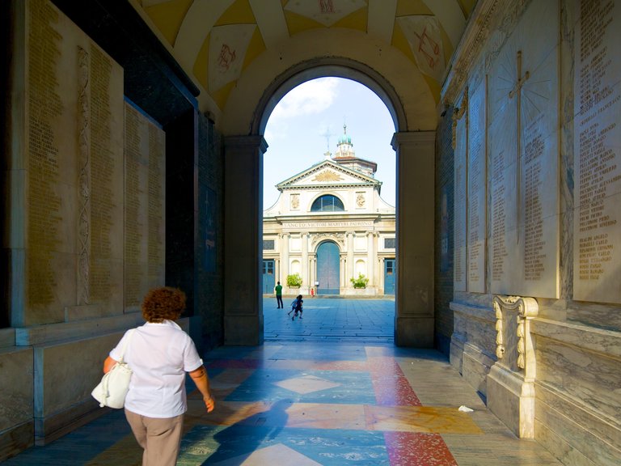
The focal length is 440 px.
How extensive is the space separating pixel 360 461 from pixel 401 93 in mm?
9303

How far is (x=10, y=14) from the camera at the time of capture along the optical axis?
4667mm

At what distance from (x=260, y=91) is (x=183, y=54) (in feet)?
8.75

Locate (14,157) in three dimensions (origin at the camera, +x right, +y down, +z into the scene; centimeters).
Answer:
(-306, -78, 456)

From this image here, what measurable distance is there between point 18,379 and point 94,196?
2.48 metres

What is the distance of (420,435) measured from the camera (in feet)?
15.8

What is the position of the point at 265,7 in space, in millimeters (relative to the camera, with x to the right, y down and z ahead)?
(-1058, -5337, 10353)

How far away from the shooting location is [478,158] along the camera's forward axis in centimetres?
723

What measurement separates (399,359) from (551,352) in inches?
200

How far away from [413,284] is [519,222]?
5.74 meters

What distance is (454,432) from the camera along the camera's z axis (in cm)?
492

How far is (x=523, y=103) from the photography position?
5.28 meters

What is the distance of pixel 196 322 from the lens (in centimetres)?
892

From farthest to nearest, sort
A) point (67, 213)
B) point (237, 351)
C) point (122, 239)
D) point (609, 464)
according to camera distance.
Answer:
point (237, 351) > point (122, 239) > point (67, 213) > point (609, 464)

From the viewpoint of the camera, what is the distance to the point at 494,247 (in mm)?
6233

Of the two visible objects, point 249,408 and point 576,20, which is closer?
point 576,20

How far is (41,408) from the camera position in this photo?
4476mm

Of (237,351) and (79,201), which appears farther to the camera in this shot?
(237,351)

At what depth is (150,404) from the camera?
9.31 ft

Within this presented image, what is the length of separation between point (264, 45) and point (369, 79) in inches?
114

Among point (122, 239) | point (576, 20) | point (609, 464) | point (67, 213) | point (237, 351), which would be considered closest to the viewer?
point (609, 464)

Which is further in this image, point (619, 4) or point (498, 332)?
point (498, 332)

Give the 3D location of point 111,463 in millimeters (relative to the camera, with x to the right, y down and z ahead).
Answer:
(-1875, 2167, 4139)
